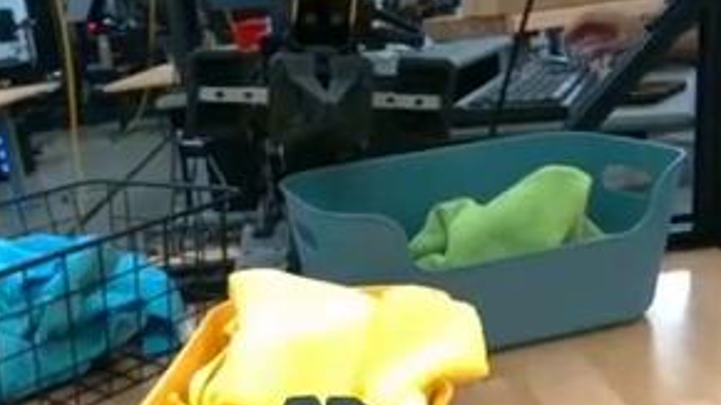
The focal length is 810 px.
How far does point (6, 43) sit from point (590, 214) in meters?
4.909

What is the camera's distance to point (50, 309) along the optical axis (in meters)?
0.522

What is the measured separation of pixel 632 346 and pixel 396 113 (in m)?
0.241

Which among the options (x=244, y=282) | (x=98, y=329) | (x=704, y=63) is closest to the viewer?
(x=244, y=282)

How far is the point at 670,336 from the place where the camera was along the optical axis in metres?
0.596

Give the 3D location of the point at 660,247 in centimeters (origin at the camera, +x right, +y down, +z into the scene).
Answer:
(20.9, 3.4, 60.3)

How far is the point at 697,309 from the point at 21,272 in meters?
0.500

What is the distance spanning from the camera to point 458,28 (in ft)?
8.344

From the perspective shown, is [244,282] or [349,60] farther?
[349,60]

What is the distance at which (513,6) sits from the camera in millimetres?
2384

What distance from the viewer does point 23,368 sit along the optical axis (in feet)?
1.731

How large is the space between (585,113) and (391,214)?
0.200 meters

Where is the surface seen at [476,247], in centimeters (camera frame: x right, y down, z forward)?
(8.0, 3.3, 59.1)

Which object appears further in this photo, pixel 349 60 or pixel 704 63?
pixel 704 63

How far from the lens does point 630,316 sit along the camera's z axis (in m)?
0.613

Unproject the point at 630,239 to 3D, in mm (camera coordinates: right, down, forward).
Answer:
(184, 28, 587)

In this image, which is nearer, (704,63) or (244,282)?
(244,282)

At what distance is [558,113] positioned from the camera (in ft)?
3.678

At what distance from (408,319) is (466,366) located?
1.64 inches

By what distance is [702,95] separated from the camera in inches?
30.22

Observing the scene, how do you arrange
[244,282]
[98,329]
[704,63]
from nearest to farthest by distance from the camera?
[244,282] < [98,329] < [704,63]

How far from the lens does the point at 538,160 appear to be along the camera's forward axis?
0.731 m

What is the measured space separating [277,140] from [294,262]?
187 mm
